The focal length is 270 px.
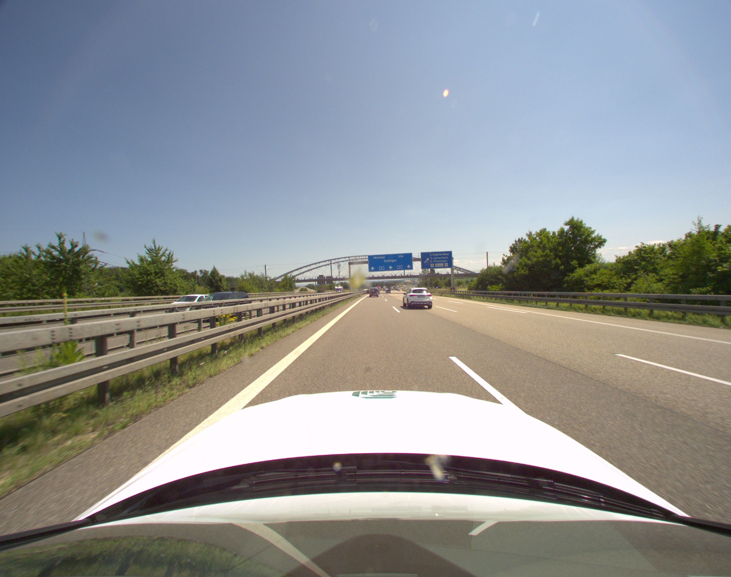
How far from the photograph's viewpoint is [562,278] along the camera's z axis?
24620 mm

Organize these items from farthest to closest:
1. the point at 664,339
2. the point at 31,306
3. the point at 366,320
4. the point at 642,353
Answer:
the point at 31,306 → the point at 366,320 → the point at 664,339 → the point at 642,353

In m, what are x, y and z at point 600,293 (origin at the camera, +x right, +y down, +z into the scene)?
(16.71, 0.46, 19.93)

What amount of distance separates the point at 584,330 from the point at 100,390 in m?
12.9

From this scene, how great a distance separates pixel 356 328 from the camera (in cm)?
1088

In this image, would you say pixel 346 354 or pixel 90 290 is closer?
pixel 346 354

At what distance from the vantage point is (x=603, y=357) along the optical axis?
595cm

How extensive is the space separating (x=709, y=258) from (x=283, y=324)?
21646 mm

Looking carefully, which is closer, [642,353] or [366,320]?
[642,353]

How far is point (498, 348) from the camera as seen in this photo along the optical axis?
23.2 feet

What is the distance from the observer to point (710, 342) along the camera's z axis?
7.39m

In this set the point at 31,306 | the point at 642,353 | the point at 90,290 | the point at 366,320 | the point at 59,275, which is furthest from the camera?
the point at 90,290

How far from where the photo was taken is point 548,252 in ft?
83.5

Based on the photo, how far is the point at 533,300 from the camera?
2267cm

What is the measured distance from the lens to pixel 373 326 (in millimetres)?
11603

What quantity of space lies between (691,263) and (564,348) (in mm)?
14801

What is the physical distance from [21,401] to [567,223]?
109ft

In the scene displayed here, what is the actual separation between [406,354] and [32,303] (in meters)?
26.3

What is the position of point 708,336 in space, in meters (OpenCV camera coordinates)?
(10.29, 1.51, 8.33)

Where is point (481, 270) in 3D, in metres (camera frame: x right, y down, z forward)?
(16.75, -2.49, 41.27)

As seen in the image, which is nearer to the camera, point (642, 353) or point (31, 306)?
point (642, 353)

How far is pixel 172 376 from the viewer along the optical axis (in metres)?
4.98

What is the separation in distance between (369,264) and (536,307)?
38525mm
